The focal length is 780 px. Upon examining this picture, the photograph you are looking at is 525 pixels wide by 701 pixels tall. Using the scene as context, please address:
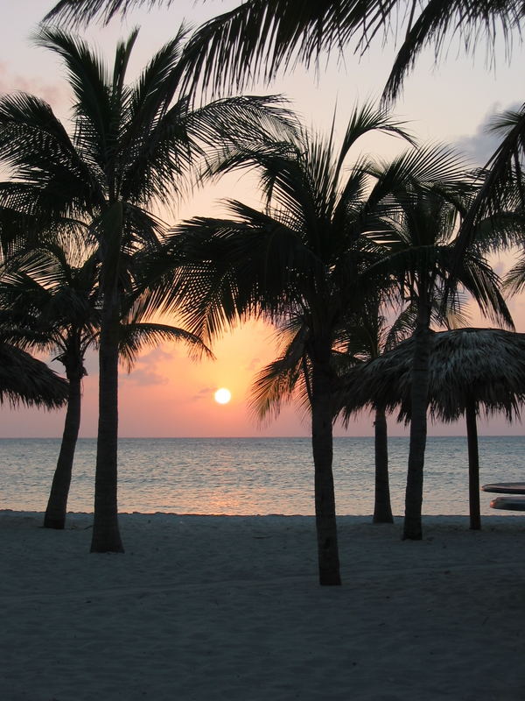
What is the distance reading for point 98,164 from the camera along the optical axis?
10.9m

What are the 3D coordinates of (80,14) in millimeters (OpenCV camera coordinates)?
(-941, -1740, 4023)

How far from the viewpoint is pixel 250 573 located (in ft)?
31.4

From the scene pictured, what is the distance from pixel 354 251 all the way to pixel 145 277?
218cm

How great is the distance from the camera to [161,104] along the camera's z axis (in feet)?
13.5

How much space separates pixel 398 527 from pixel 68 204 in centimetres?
831

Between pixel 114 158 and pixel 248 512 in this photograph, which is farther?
pixel 248 512

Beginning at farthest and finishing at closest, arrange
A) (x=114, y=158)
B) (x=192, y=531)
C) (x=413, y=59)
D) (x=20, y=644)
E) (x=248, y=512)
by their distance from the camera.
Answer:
(x=248, y=512), (x=192, y=531), (x=114, y=158), (x=20, y=644), (x=413, y=59)

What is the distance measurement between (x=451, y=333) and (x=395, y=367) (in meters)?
1.51

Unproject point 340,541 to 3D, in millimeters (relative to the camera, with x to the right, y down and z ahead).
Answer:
(1291, 3138, 12797)

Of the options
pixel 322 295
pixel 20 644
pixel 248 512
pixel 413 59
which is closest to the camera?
pixel 413 59

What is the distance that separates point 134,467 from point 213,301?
192 feet

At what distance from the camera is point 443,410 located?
45.7 ft

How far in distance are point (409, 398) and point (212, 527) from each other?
450 cm

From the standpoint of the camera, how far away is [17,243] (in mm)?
12016

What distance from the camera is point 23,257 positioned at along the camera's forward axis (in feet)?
43.0

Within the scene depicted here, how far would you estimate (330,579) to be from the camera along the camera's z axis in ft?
27.5

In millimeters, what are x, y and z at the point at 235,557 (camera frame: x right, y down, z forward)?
(-374, 2900, 10875)

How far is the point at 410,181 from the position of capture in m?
8.38

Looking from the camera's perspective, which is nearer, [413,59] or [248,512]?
[413,59]

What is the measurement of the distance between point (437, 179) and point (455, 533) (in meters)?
7.63

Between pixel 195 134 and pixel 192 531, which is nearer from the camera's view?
pixel 195 134

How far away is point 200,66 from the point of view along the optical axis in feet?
13.6
